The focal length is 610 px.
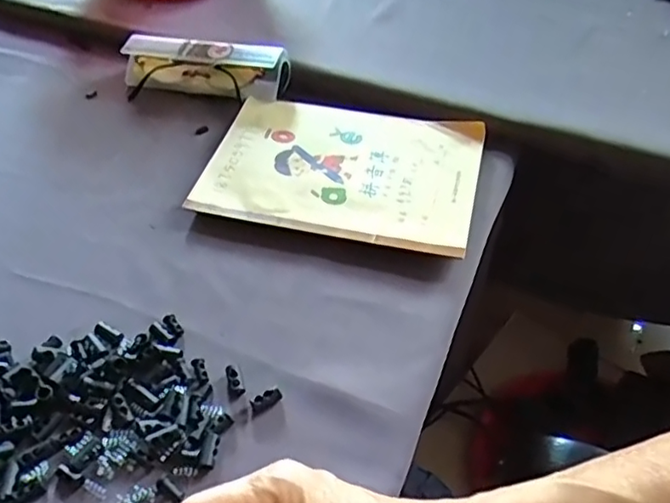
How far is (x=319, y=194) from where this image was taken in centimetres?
46.4

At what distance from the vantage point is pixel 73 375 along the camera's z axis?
361 mm

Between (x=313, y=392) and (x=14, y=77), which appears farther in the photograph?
(x=14, y=77)

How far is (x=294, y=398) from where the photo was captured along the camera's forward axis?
36.1cm

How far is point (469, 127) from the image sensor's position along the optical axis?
502mm

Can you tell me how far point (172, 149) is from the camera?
1.700ft

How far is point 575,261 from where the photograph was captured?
23.98 inches

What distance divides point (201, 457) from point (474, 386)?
1.645 feet

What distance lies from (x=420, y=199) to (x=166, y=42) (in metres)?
0.291

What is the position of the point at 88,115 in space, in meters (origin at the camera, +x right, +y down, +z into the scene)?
(-0.225, -0.123, 0.552)

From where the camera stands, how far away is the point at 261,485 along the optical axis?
0.786 feet

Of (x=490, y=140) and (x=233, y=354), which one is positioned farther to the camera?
(x=490, y=140)

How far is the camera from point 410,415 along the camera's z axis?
0.354m

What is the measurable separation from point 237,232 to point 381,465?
0.656 ft

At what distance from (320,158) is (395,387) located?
207 millimetres

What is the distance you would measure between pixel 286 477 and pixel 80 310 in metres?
0.225

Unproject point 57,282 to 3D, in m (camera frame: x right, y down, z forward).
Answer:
(-0.193, 0.022, 0.421)

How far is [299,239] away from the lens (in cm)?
43.8

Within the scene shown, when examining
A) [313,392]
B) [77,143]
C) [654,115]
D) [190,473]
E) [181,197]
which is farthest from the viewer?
[654,115]

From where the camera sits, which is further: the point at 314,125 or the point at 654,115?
the point at 654,115

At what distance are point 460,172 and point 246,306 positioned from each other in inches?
7.86

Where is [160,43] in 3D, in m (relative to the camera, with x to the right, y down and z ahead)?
(-0.162, -0.193, 0.563)

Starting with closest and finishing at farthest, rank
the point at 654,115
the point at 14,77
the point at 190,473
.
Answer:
1. the point at 190,473
2. the point at 14,77
3. the point at 654,115
